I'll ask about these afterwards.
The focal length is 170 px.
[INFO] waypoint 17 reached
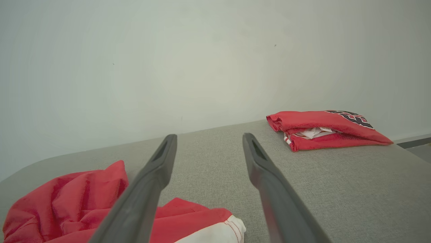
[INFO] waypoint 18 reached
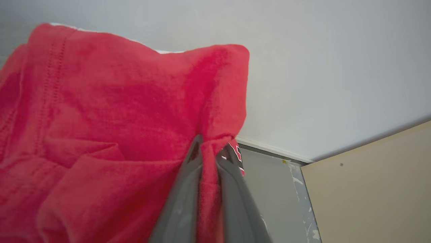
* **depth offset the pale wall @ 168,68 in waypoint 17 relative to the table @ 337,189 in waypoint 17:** 35.2 centimetres.
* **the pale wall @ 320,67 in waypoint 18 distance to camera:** 37.3 centimetres.
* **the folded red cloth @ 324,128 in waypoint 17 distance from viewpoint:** 32.8 centimetres.
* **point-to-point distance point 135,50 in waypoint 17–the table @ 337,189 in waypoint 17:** 67.5 centimetres.
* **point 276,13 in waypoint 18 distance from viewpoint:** 29.1 centimetres.
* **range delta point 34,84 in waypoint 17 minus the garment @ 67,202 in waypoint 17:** 38.7 centimetres.
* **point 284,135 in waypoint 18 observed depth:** 58.3 centimetres.
